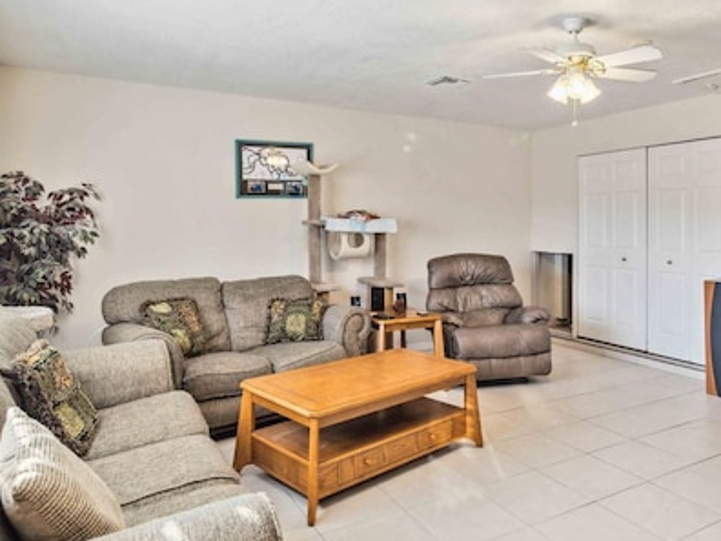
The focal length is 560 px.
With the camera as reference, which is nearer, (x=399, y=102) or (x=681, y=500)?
(x=681, y=500)

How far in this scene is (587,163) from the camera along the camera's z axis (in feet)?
18.9

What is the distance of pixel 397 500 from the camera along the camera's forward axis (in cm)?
278

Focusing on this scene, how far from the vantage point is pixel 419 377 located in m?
3.14

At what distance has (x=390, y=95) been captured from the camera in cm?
485

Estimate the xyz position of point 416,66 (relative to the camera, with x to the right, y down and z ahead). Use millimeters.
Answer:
(404, -1447, 3936)

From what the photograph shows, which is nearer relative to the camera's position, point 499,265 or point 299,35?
point 299,35

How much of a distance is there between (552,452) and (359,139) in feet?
11.3

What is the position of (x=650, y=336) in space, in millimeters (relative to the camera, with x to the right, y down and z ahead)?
(2807, 632, 5181)

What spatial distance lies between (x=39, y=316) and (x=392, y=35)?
8.49ft

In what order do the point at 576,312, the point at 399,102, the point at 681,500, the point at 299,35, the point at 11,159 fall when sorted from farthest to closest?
the point at 576,312, the point at 399,102, the point at 11,159, the point at 299,35, the point at 681,500

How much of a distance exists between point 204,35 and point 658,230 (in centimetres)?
419

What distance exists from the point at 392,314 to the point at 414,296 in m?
1.16

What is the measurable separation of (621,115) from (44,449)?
18.1 feet

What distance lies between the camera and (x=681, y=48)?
3324 mm

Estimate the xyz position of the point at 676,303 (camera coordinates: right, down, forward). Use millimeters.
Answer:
(2920, 303, 4921)

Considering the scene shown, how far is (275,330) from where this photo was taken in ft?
14.3

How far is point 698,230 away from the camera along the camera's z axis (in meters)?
4.68

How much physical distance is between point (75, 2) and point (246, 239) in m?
2.38

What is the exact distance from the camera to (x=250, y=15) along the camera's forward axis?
308cm

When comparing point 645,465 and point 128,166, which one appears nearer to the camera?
point 645,465

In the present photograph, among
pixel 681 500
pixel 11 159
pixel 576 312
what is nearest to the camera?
pixel 681 500

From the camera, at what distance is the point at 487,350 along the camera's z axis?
4.56m
